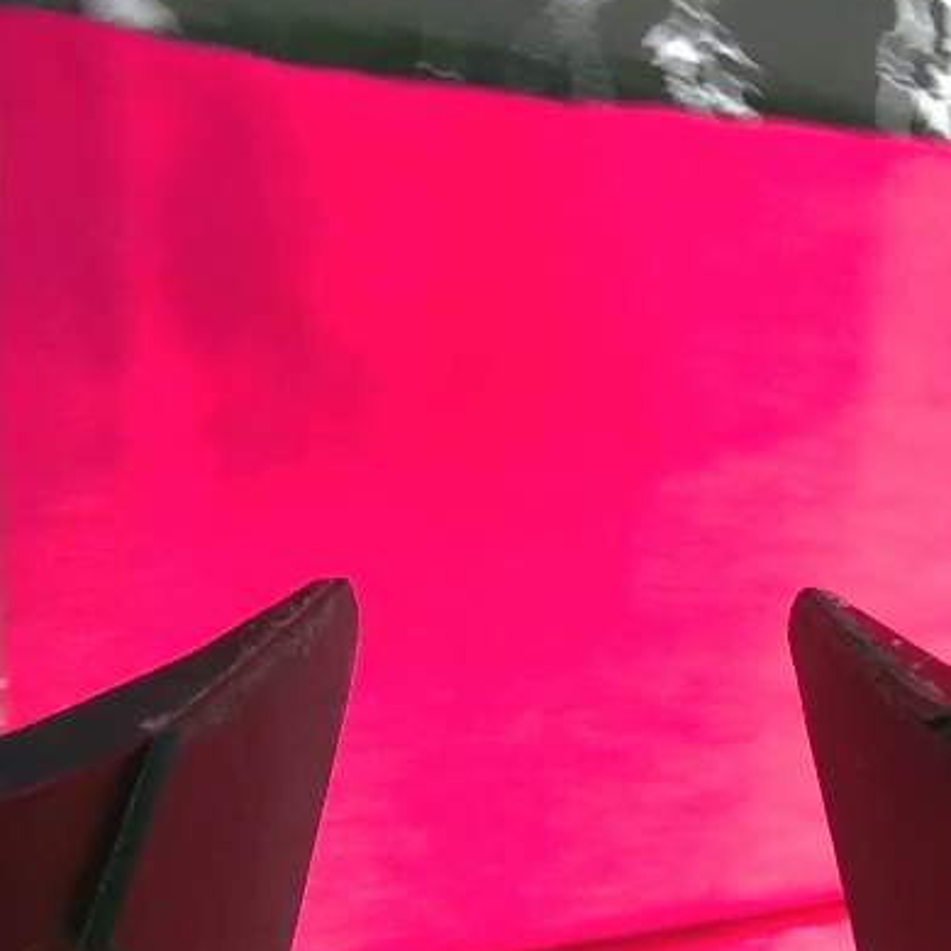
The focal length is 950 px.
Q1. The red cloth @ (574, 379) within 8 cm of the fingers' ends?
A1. Yep

